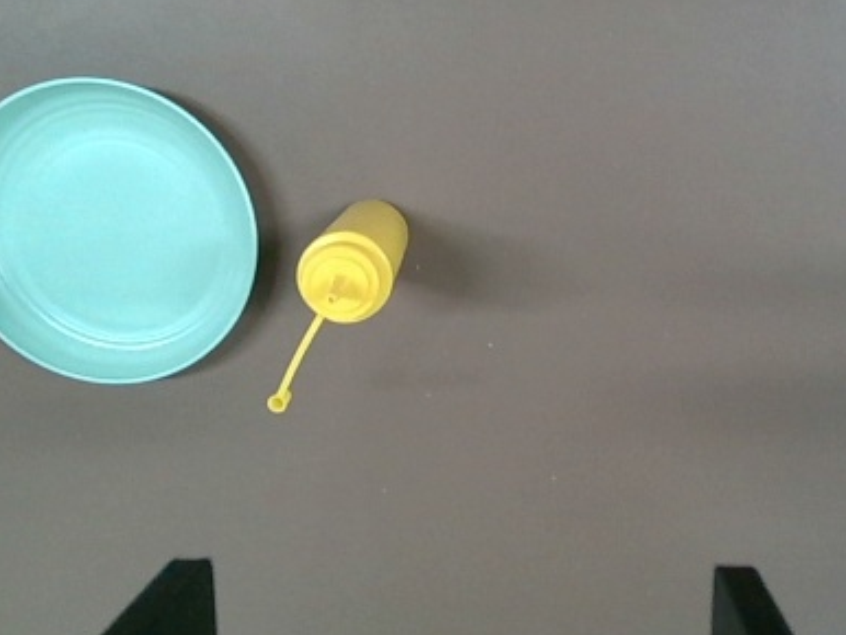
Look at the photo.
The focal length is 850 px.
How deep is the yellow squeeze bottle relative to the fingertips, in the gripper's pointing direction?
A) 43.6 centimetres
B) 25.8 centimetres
B
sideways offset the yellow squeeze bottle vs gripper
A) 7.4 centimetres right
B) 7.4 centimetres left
B
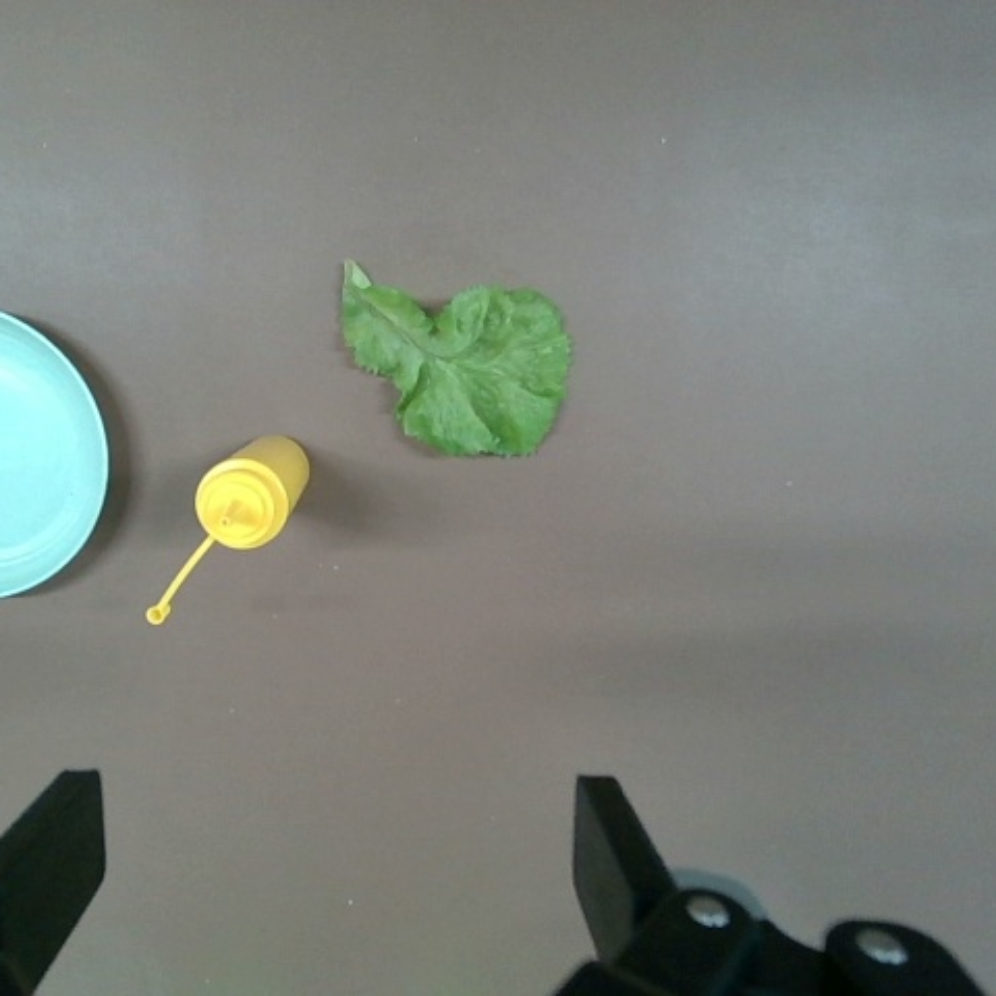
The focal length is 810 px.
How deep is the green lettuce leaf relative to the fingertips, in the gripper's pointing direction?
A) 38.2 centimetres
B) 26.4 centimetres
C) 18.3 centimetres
A
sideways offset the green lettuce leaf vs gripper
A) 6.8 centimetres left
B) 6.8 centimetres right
B
